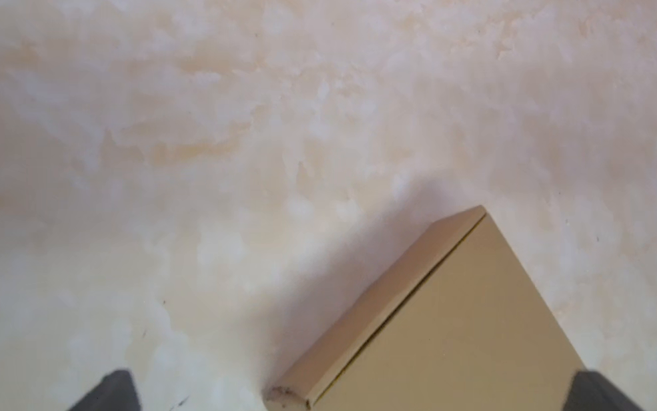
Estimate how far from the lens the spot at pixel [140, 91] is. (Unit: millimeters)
It's 256 millimeters away.
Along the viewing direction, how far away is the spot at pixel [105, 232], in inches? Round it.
It's roughly 9 inches from the lens.
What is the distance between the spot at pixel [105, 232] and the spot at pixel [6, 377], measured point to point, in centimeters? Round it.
That's roughly 7 centimeters.
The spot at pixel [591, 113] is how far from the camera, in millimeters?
Approximately 431 millimeters.
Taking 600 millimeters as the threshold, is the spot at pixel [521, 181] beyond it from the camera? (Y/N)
N
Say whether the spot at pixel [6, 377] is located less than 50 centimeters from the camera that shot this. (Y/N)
Y
